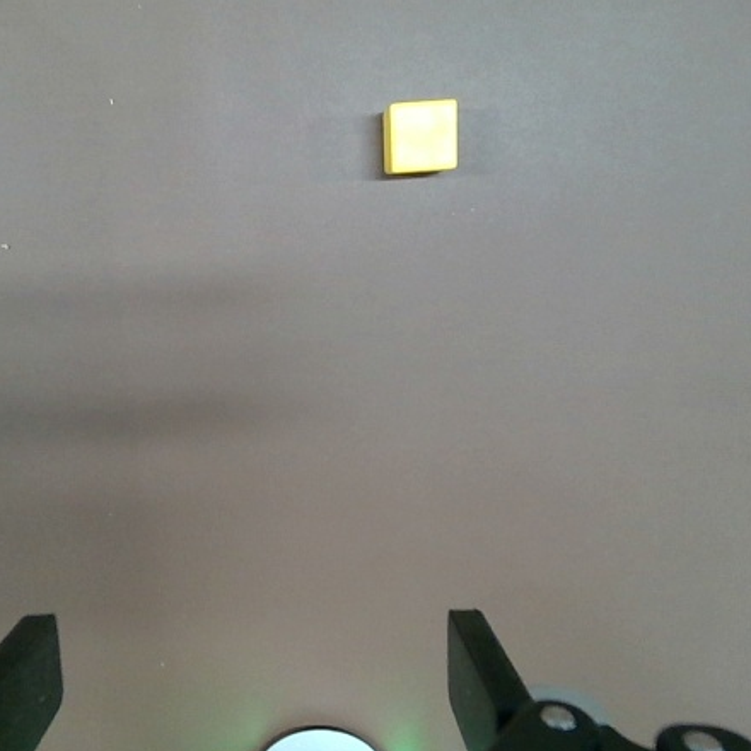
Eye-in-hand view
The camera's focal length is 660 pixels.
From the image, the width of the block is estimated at 2.2 in.
